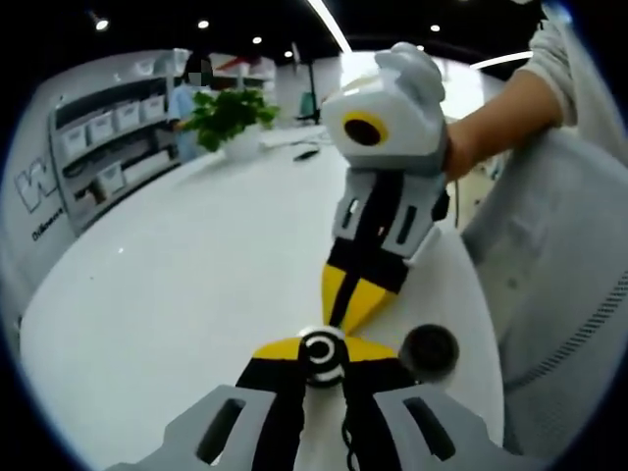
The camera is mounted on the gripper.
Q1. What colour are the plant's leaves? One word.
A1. Green

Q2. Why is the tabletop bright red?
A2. It isn't; the tabletop is white.

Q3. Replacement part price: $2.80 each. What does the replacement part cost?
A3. $2.80 each

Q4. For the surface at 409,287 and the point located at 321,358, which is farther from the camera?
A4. surface at 409,287

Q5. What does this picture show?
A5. A gripper with yellow-tipped jaws holds a small round object over a white table while a second, hand-held gripper reaches towards it, with a plant and shelves in the background.

